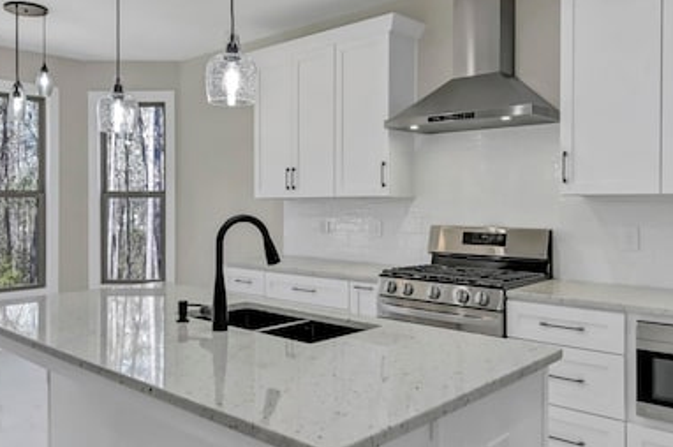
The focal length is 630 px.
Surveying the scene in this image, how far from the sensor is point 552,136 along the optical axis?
3627 millimetres

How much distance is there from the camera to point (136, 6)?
422cm

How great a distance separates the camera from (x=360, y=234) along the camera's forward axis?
15.0 ft

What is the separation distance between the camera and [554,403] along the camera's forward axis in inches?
118

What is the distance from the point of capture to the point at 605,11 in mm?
3130

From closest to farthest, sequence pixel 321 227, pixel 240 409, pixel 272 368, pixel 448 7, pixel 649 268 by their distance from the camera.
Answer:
pixel 240 409
pixel 272 368
pixel 649 268
pixel 448 7
pixel 321 227

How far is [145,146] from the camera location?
233 inches

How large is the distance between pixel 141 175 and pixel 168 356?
449 centimetres

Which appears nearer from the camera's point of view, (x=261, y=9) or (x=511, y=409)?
(x=511, y=409)

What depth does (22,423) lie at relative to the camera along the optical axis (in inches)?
144

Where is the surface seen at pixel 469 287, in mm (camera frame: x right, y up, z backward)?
(664, -324, -3271)

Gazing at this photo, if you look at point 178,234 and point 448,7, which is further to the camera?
point 178,234

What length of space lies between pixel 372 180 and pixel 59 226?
319 centimetres

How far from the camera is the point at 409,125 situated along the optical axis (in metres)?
3.81

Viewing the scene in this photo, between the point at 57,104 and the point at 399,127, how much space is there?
3411mm

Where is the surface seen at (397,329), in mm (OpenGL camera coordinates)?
(198, -356, -2146)

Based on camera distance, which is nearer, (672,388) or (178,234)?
(672,388)

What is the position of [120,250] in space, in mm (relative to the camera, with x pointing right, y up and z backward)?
(-2080, -263, -5934)

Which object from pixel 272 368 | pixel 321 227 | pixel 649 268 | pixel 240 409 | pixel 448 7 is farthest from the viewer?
pixel 321 227

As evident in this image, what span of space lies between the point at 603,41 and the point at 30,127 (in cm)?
471

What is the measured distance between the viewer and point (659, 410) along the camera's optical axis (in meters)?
2.74

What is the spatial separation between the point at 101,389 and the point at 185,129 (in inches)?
173

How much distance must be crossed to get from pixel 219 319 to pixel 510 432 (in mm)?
939
